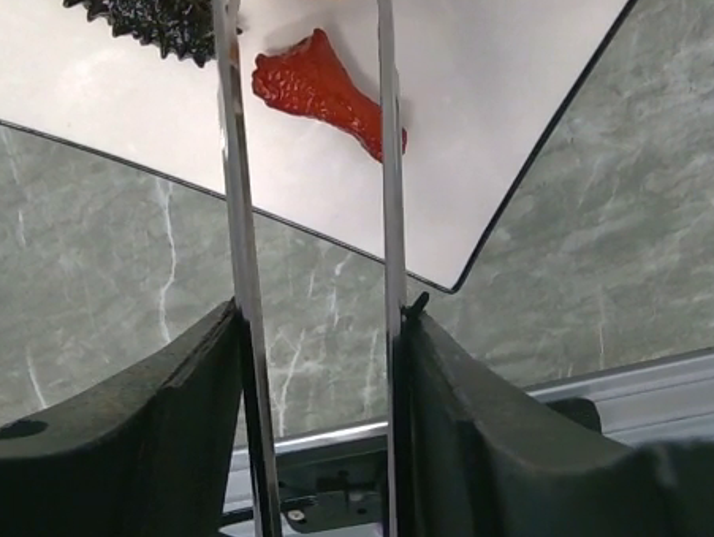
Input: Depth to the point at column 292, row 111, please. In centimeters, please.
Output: approx. 22.3 cm
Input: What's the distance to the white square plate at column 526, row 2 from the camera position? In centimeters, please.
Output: approx. 21.3 cm
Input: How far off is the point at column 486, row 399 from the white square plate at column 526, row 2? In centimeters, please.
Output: approx. 17.2 cm
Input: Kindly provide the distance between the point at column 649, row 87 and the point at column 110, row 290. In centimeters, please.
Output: approx. 26.2 cm
